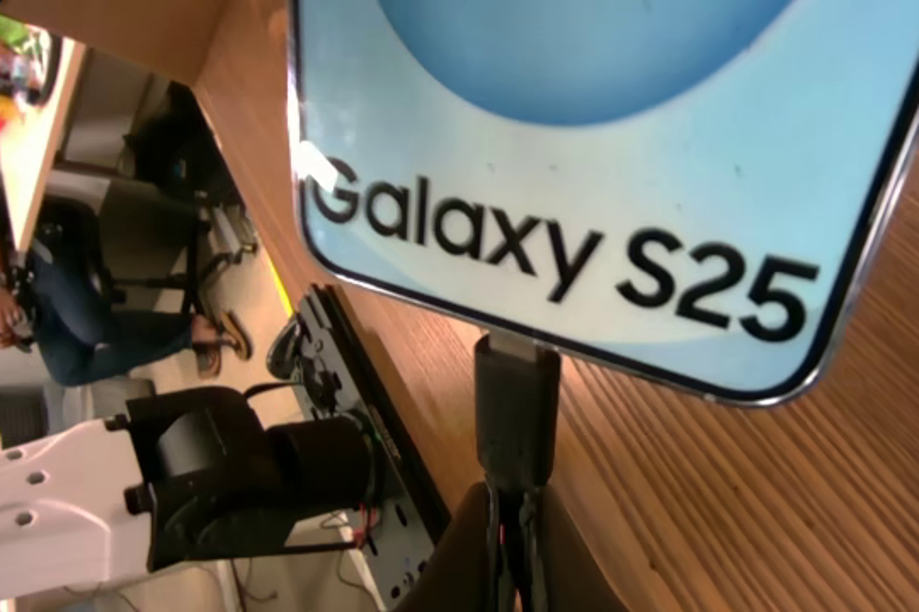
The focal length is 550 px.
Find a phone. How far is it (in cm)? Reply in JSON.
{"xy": [599, 172], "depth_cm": 5.7}
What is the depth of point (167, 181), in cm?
192.4
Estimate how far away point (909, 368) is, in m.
0.21
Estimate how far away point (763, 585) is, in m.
0.24
